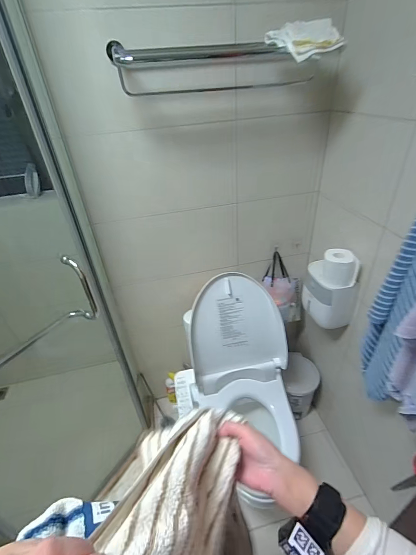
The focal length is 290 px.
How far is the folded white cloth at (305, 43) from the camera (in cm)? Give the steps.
Edges: (265, 43), (331, 19)
Physical size: about 19.3 cm
Size in pixels = sqrt((331 - 265)^2 + (43 - 19)^2) = 70 px
Depth = focal length * physical size / size in pixels = 290 * 19.3 / 70 = 80.0 cm
